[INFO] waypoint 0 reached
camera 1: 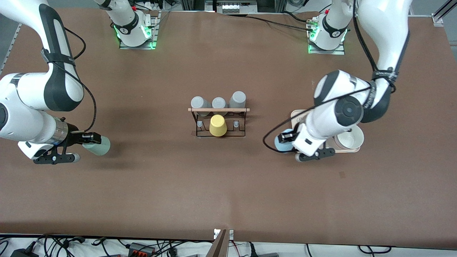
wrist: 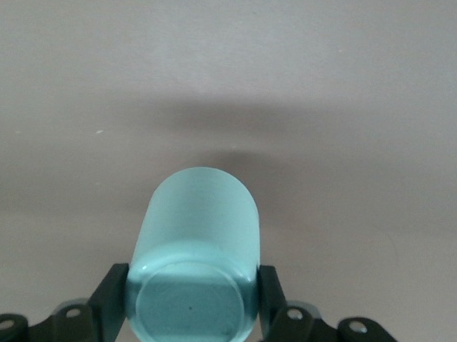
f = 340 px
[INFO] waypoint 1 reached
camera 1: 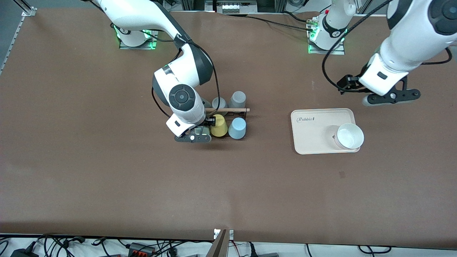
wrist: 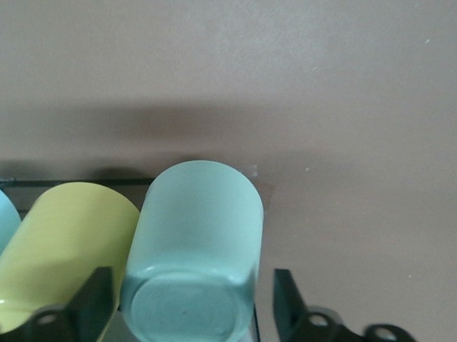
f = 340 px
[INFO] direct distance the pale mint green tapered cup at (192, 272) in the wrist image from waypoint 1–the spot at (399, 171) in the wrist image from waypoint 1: 22.9 cm
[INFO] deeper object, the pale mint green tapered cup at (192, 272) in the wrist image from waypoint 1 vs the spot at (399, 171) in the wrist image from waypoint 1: the spot at (399, 171) in the wrist image from waypoint 1
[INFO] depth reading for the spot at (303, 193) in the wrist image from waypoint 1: 29.8 cm
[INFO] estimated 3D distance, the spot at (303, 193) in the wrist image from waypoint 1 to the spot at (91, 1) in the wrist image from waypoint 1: 23.1 cm
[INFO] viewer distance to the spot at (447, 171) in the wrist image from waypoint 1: 29.7 cm
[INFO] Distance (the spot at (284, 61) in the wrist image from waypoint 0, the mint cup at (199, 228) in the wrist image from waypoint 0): 23.4 cm
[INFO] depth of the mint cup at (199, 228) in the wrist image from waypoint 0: 14.4 cm
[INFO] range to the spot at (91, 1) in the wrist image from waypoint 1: 24.6 cm
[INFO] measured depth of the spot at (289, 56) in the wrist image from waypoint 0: 32.4 cm
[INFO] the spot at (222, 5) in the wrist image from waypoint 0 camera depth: 31.1 cm
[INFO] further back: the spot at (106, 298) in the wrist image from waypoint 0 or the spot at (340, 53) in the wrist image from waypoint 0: the spot at (340, 53) in the wrist image from waypoint 0
